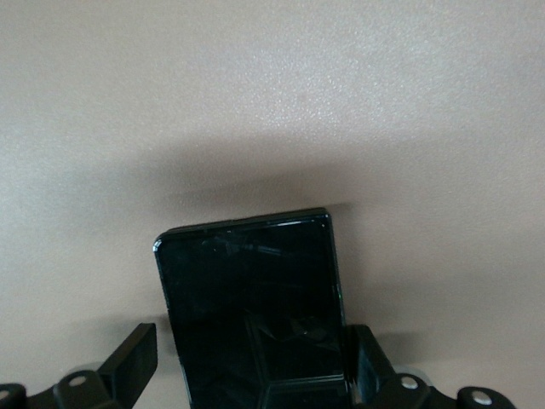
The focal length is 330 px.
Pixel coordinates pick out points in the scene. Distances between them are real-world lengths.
**Now find how far pixel (113, 143) is from pixel (264, 238).**
About 7.2 cm

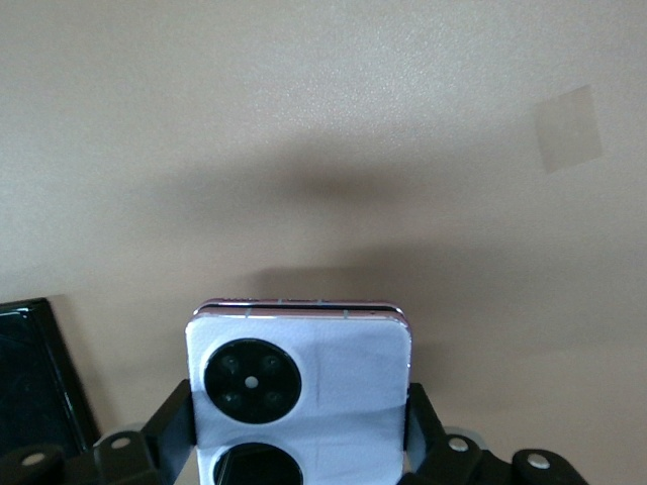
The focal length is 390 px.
**Now find how far pixel (629, 153) is from pixel (576, 456).**
About 15.3 cm

